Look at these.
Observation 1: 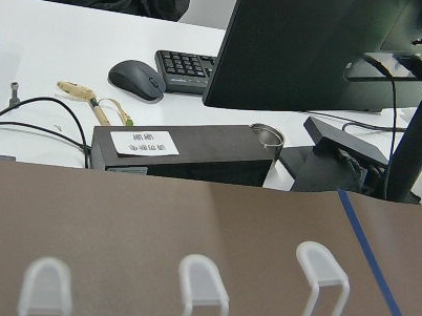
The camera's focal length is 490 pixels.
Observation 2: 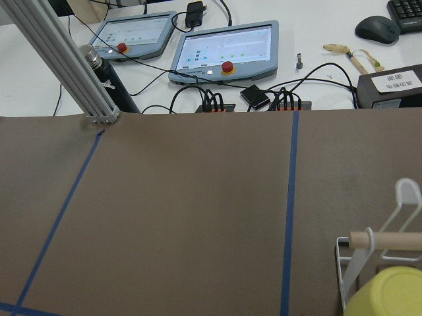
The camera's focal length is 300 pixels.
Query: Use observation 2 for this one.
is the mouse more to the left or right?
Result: right
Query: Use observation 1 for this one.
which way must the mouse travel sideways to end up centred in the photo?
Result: right
